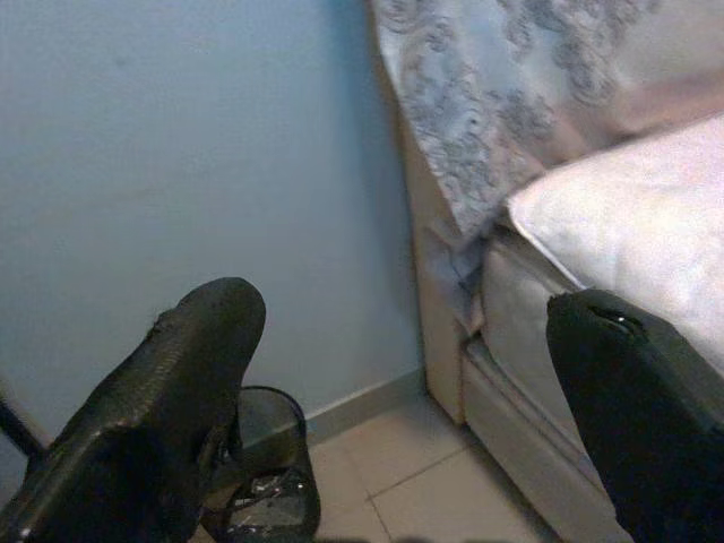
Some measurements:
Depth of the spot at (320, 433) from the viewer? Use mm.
980 millimetres
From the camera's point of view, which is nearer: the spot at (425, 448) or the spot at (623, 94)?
the spot at (623, 94)
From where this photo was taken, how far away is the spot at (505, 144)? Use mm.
711 millimetres
